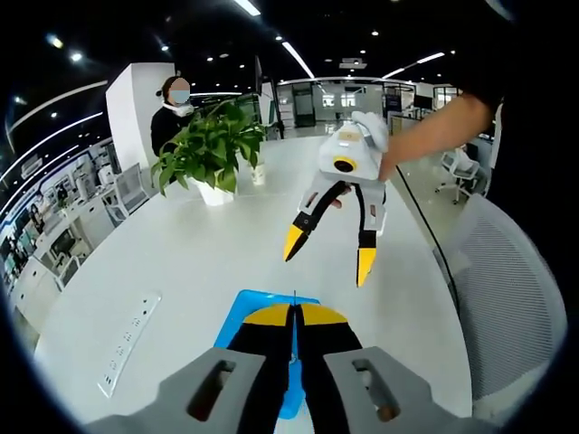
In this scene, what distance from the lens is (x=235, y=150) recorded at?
0.541 metres

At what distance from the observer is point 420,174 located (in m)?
2.561

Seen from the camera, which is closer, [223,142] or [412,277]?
[412,277]

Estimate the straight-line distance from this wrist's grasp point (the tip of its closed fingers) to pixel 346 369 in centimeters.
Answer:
7.3

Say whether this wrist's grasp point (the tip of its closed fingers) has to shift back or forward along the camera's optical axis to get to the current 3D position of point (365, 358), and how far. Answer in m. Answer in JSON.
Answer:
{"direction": "back", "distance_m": 0.066}

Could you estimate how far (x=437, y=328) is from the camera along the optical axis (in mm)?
196

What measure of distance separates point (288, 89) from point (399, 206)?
6.043 meters

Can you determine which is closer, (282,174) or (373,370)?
(373,370)

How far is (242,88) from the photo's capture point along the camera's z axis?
4.461 m

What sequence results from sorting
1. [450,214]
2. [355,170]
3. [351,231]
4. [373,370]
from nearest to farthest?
[373,370], [355,170], [351,231], [450,214]

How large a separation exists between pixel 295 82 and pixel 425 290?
629.5cm

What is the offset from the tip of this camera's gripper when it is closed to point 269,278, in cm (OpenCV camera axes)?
(-4.9, 5.7, 23.4)

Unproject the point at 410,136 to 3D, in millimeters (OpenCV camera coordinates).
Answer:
(187, -130, 244)

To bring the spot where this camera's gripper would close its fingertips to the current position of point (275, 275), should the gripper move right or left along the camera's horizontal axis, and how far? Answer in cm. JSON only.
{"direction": "left", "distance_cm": 3.7}

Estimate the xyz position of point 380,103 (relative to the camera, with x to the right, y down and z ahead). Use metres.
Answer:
(2.639, -3.438, 4.590)

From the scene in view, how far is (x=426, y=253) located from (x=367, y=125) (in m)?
0.309

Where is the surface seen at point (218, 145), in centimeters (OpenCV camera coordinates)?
(-20.2, -19.6, 46.6)

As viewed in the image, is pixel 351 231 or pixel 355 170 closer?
pixel 355 170

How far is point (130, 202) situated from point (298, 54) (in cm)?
465.5

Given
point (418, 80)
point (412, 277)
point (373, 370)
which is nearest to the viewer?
point (373, 370)

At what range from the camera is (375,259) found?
349 millimetres

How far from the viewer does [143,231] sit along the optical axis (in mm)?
563

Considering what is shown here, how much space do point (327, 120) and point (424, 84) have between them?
3.514 m

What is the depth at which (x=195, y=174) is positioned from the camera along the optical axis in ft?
1.578

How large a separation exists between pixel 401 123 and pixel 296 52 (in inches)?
125.14

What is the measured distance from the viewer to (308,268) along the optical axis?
35.8 cm

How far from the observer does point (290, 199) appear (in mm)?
612
